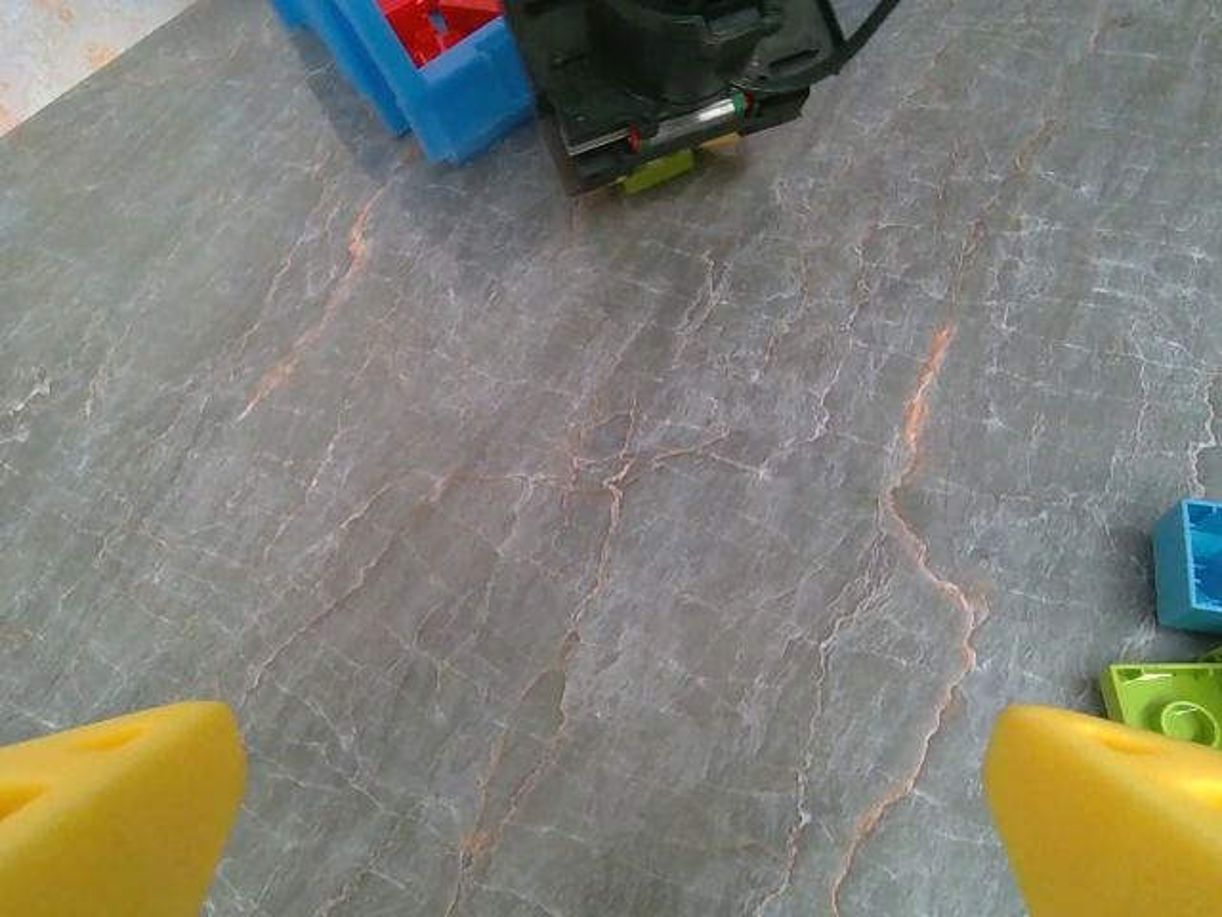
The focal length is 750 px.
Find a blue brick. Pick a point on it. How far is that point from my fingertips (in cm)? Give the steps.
Where the fingertips would meet: at (611, 738), depth ~ 9.4 cm
Blue brick: at (1196, 564), depth ~ 20.4 cm
Forward = object depth - fingertip depth = 20.4 - 9.4 = 11.0 cm
Right of the fingertips ~ 16.2 cm
Down from the fingertips ~ -0.6 cm
Total distance = sqrt(forward**2 + right**2 + down**2) = sqrt(11.0**2 + 16.2**2 + (-0.6)**2) = 19.6 cm
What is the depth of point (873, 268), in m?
0.290
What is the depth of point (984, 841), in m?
0.201
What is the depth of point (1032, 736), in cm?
8.5
